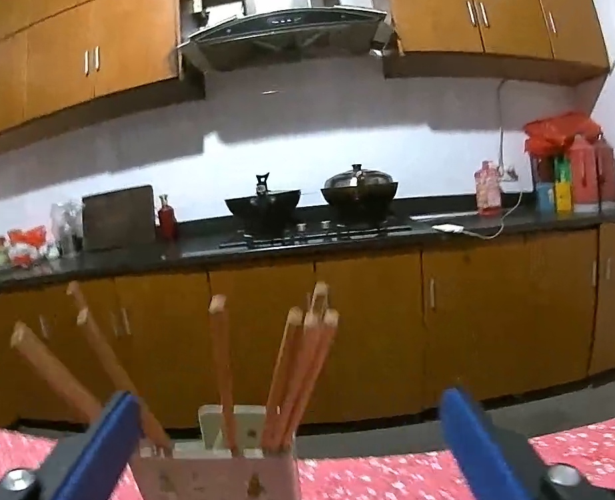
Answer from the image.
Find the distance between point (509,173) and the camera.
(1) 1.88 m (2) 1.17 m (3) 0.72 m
1
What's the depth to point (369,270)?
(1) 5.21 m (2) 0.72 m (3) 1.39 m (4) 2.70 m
3
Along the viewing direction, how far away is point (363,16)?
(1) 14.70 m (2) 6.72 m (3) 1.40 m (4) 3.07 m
3
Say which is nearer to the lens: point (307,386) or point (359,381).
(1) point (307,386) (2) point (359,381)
1
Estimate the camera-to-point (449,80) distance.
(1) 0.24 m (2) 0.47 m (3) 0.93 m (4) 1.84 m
4
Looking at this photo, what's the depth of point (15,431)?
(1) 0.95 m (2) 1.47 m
2
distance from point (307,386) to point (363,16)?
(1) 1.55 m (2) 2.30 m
1
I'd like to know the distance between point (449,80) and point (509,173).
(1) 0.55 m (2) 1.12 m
1
